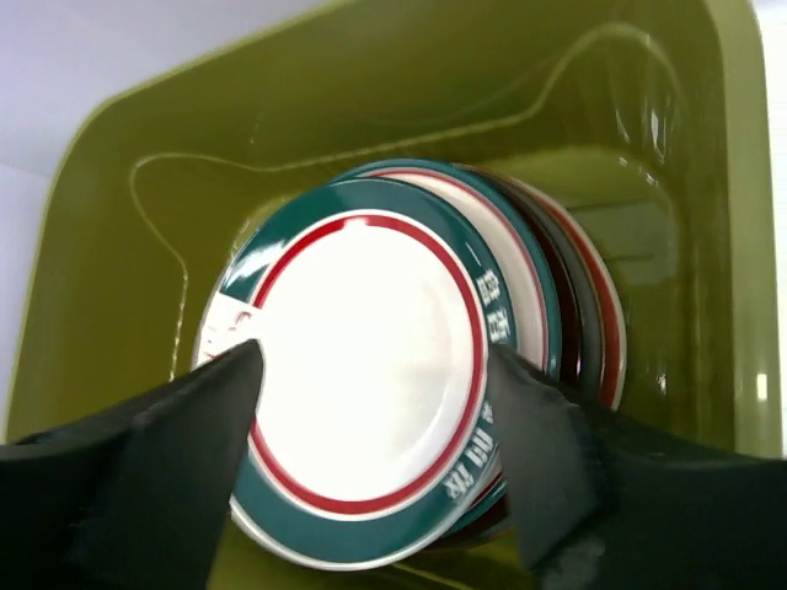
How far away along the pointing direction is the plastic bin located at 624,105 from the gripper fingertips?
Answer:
131mm
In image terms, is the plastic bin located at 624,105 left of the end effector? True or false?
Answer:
False
